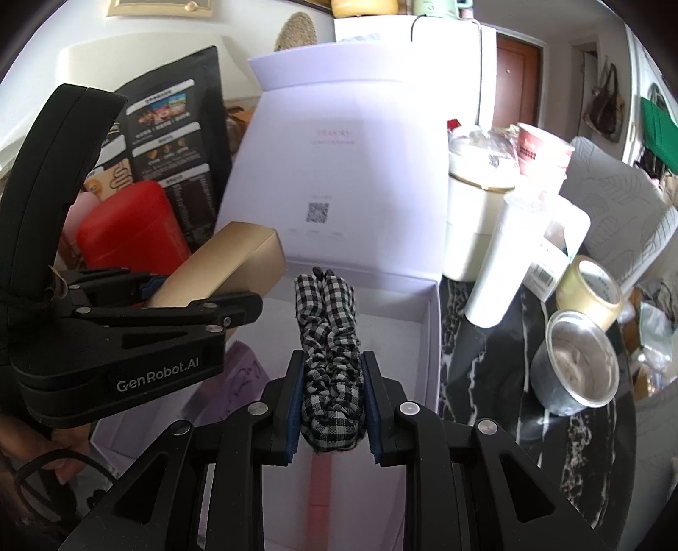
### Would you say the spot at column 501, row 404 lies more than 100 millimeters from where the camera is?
Yes

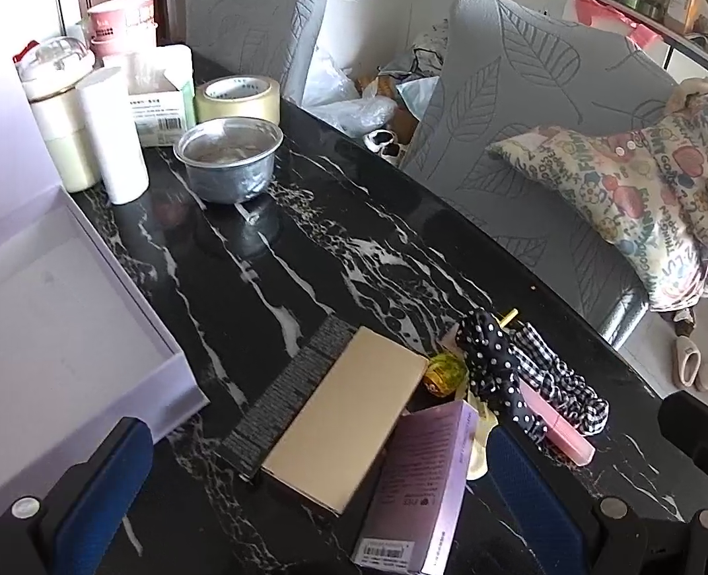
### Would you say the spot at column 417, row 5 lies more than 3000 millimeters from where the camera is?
No

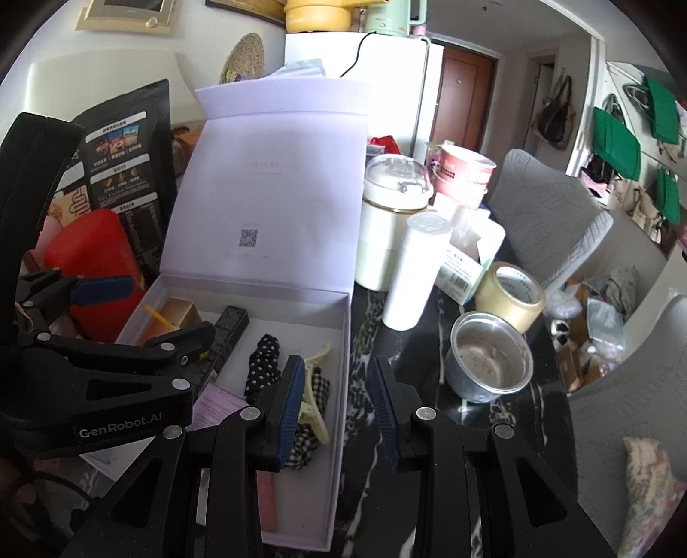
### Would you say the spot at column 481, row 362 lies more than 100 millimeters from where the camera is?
Yes

